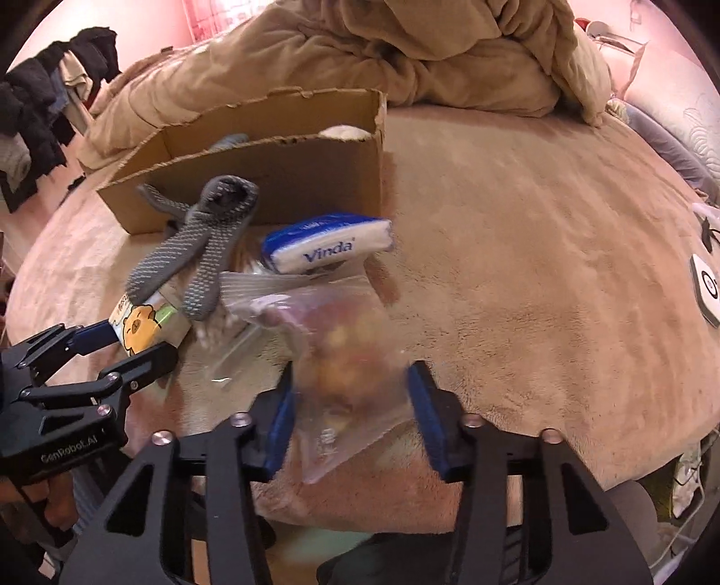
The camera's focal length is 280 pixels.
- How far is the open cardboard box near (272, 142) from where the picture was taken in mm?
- Somewhere near 136 mm.
